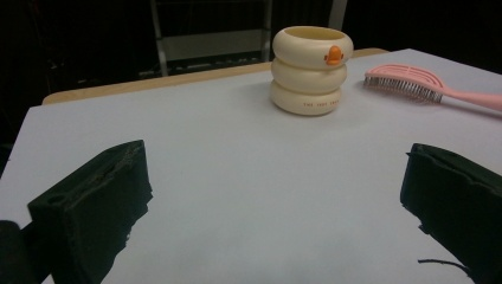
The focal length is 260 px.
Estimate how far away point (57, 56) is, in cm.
149.2
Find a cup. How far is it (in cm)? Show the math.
Location: (313, 70)
Opposite edges: (271, 67), (346, 74)
Size in the image = sqrt((346 - 271)**2 + (74 - 67)**2) = 75 px
True size ~ 9.9 cm
Distance from the camera = focal length * true size / size in the image = 260 * 9.9 / 75 = 34.3 cm
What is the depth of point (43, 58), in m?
1.152
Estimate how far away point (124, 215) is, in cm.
7.3
